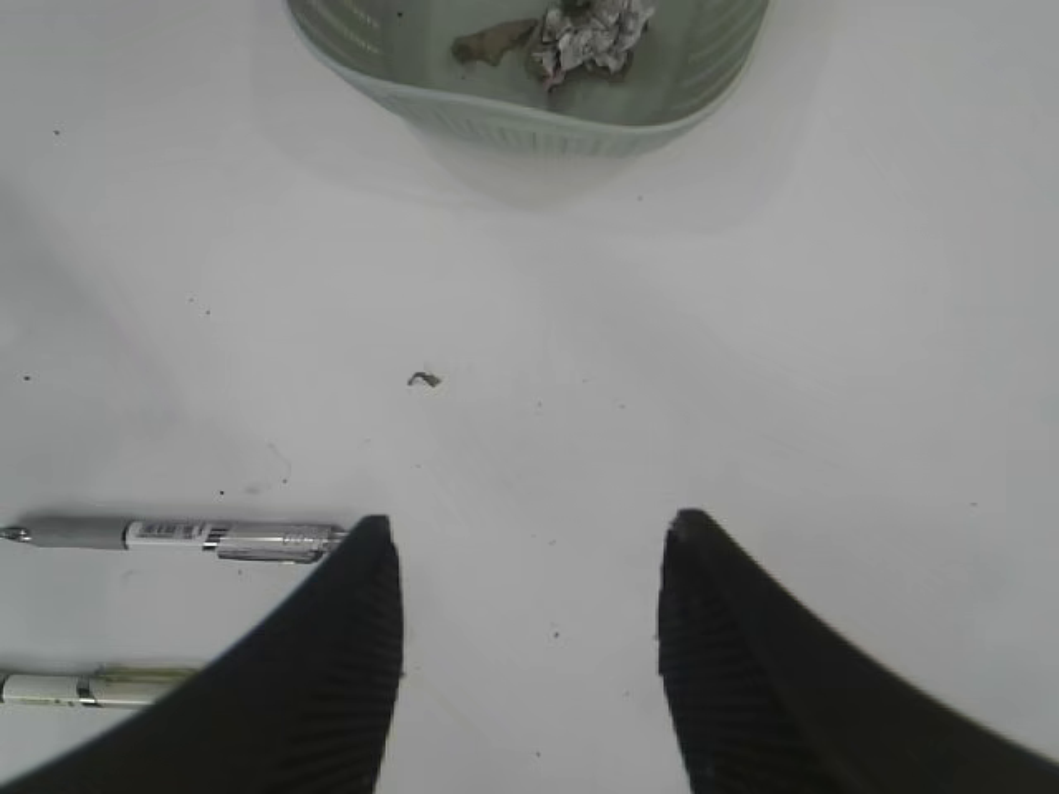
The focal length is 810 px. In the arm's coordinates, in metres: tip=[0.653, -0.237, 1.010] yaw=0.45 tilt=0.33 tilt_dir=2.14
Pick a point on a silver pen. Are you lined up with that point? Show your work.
Silver pen: at (225, 538)
Where the gripper would land: (536, 375)
Gap right in the image: about -0.128 m
Gap up in the image: about -0.066 m
Image right, in the arm's axes = (cos(yaw), sin(yaw)) = (cos(0.45), sin(0.45)) = (0.900, 0.435)
Image up, in the arm's axes = (-sin(yaw), cos(yaw)) = (-0.435, 0.900)
Move = gap right * image right + gap up * image up = -0.128 * (0.900, 0.435) + (-0.066) * (-0.435, 0.900) = (-0.086, -0.115) m
New position = tip + move = (0.653, -0.237) + (-0.086, -0.115) = (0.567, -0.352) m
Length of the move = sqrt((-0.086)^2 + (-0.115)^2) = 0.144 m
Lined up (within 0.02 m)? 0.144 >= 0.02, so no
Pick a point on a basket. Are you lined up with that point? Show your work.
Basket: at (388, 45)
Where the gripper would land: (536, 375)
Gap right in the image: about -0.061 m
Gap up in the image: about 0.136 m
Image right, in the arm's axes = (cos(yaw), sin(yaw)) = (cos(0.45), sin(0.45)) = (0.900, 0.435)
Image up, in the arm's axes = (-sin(yaw), cos(yaw)) = (-0.435, 0.900)
Move = gap right * image right + gap up * image up = -0.061 * (0.900, 0.435) + 0.136 * (-0.435, 0.900) = (-0.114, 0.096) m
New position = tip + move = (0.653, -0.237) + (-0.114, 0.096) = (0.539, -0.141) m
Length of the move = sqrt((-0.114)^2 + 0.096^2) = 0.149 m
Lined up (within 0.02 m)? 0.149 >= 0.02, so no
